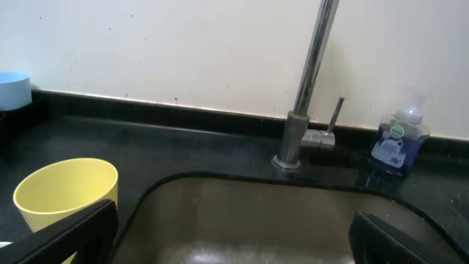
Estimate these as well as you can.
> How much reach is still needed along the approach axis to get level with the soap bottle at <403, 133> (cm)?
It's 30.7 cm.
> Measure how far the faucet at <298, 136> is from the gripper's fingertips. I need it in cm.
33.6 cm in a straight line.
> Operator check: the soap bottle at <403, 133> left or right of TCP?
Right!
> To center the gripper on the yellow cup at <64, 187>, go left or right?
That's left.
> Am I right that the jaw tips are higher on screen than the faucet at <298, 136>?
No.
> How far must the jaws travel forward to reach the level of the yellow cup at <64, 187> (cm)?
That'd be 9.7 cm.
